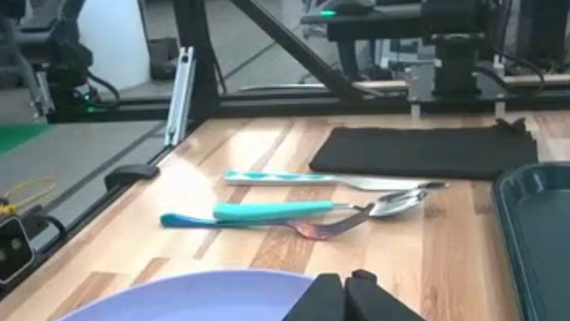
- How far back from the lens is pixel (127, 41) in inches?
- About 193.3 inches
- Camera distance of pixel (484, 190) in inches?
- About 19.6 inches
- Let me know the depth of pixel (125, 68). Use inches.
- About 195.1 inches
- Depth to pixel (311, 149), please. Use inches.
- About 25.1 inches
- Pixel (361, 107) — depth in inches?
- About 29.4 inches
- Of pixel (80, 302) and pixel (264, 315), which sits deeper in the scene?
- Pixel (80, 302)
- How far is pixel (264, 315) to pixel (361, 107) in inches?
- About 18.2 inches
